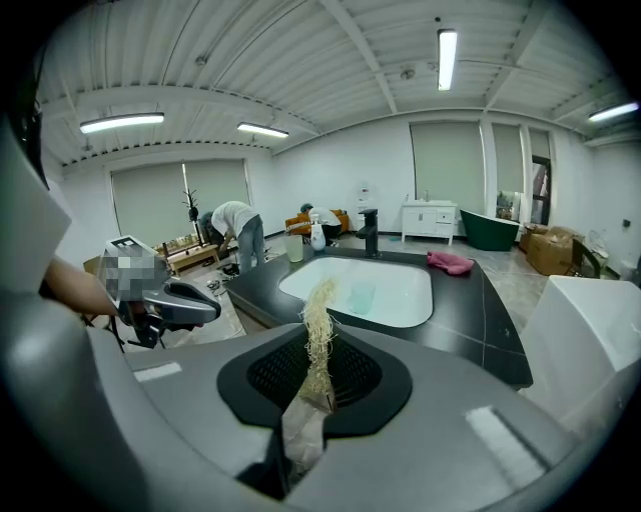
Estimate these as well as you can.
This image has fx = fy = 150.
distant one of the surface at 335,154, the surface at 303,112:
The surface at 335,154.
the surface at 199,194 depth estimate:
3.04 m.
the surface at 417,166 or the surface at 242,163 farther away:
The surface at 242,163.
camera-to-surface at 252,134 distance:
3.15 m.
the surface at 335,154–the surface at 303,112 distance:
1.28 m.
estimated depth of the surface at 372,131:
2.84 m.
